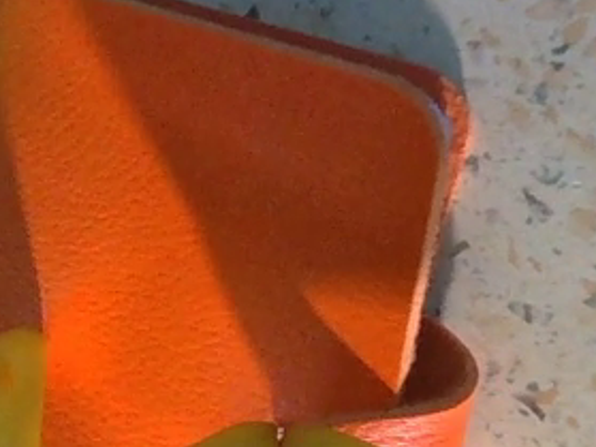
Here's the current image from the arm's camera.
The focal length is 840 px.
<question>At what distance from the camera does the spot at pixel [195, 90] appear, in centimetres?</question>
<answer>10.1 cm.</answer>
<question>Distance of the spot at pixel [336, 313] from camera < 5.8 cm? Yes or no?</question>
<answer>No.</answer>
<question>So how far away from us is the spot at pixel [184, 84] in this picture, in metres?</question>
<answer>0.102 m.</answer>
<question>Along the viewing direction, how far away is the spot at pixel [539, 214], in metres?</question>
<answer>0.102 m.</answer>
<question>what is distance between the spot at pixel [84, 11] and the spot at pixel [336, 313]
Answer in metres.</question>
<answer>0.050 m.</answer>
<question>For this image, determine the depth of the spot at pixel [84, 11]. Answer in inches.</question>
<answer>4.1 in.</answer>
